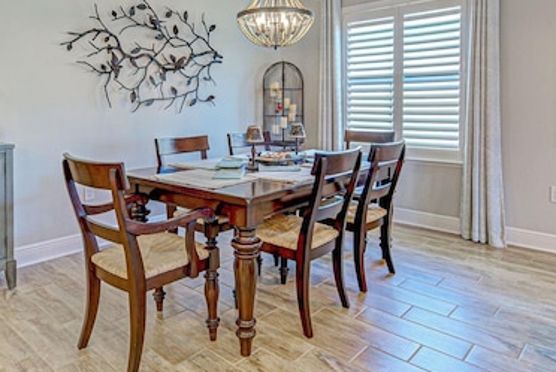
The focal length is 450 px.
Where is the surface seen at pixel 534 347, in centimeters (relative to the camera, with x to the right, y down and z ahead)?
(120, 75, 226)

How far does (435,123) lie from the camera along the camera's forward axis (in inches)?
160

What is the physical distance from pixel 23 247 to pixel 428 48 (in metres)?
3.65

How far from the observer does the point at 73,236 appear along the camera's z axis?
3.39 metres

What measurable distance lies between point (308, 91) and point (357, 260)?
2.59 m

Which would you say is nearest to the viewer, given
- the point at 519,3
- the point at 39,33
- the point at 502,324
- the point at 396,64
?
the point at 502,324

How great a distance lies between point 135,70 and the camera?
3599 mm

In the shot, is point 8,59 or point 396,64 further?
point 396,64

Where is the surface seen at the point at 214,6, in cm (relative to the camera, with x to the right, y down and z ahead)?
(-62, -175, 420)

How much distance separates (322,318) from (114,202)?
1319mm

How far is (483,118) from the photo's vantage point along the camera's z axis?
368cm

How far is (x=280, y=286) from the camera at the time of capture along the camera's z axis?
9.52 ft

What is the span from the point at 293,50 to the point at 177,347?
3606mm

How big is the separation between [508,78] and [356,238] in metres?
2.07

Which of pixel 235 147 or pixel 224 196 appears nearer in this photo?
pixel 224 196

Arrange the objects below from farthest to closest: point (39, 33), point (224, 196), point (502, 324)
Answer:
1. point (39, 33)
2. point (502, 324)
3. point (224, 196)

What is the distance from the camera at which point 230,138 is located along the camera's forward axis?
11.3 feet

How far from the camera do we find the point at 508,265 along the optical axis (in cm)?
335

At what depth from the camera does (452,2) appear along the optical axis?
12.5 feet

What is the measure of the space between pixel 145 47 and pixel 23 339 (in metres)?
2.43

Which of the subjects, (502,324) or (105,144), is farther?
(105,144)

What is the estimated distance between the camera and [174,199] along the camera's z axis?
7.32 ft

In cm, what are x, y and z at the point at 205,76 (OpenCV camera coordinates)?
(-70, -105, 421)
